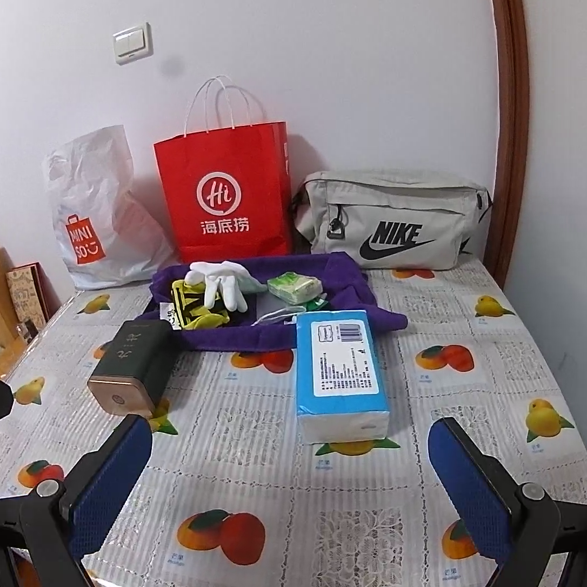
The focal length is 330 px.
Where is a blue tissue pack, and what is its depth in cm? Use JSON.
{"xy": [342, 403], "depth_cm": 30.8}
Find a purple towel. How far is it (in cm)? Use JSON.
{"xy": [345, 286], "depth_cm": 51.7}
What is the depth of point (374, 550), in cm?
23.6
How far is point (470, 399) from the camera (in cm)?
35.5
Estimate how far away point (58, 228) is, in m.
0.564
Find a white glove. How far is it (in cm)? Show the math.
Pixel: (228, 279)
Opposite edges: (185, 281), (264, 289)
Size in the image = √((264 - 185)² + (289 - 281)²) = 79 px
Actual size ≈ 12.9 cm
Depth = focal length × actual size / size in the image = 330 × 12.9 / 79 = 53.9 cm
